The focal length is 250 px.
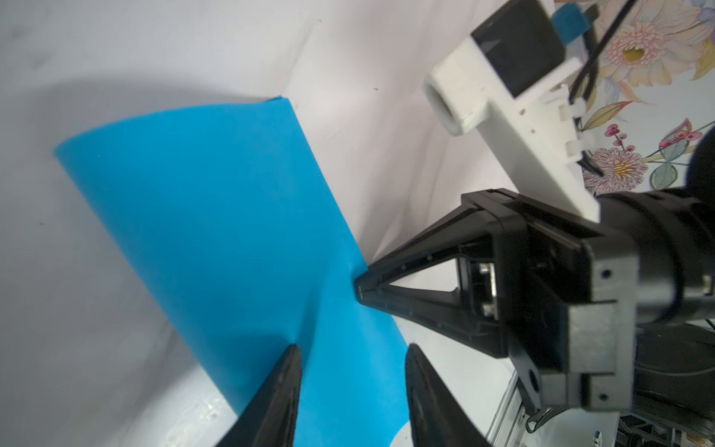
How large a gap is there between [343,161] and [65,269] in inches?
4.69

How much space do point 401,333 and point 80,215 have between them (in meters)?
0.17

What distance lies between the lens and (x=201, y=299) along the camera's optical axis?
97 mm

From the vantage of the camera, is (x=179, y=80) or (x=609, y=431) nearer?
(x=179, y=80)

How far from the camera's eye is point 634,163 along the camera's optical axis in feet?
1.42

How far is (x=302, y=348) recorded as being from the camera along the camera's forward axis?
0.399ft

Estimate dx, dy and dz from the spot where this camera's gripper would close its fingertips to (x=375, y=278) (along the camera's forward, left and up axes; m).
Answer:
(0.045, -0.013, 0.019)

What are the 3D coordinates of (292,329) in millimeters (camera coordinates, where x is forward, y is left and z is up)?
(119, 29, -50)

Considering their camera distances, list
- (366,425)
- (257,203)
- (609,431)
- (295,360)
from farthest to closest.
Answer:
(609,431)
(366,425)
(257,203)
(295,360)

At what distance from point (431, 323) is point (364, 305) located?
0.126 feet

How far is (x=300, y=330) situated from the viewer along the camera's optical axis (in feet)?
0.40

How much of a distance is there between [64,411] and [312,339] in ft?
0.28

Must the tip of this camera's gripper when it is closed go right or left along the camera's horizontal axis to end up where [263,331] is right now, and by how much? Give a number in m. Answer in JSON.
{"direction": "left", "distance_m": 0.039}

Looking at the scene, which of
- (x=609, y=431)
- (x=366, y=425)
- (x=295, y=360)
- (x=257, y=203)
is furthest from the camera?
(x=609, y=431)

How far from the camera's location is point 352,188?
0.15 meters

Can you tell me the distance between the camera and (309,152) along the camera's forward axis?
0.431 ft

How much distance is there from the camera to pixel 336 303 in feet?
0.45

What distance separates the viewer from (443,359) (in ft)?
0.68

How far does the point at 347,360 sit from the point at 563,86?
159 mm

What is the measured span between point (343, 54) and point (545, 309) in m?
0.15

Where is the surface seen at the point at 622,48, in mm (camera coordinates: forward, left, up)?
(377, -406, 238)

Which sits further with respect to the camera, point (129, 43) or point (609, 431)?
point (609, 431)

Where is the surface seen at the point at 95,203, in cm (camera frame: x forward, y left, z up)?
(8.3, 8.6, 0.4)

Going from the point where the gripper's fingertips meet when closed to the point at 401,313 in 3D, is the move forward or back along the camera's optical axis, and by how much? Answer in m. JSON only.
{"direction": "forward", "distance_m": 0.045}

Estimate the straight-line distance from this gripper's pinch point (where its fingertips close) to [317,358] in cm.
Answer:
4.0

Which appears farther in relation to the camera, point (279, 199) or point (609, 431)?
point (609, 431)

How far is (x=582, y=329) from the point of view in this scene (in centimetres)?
8.5
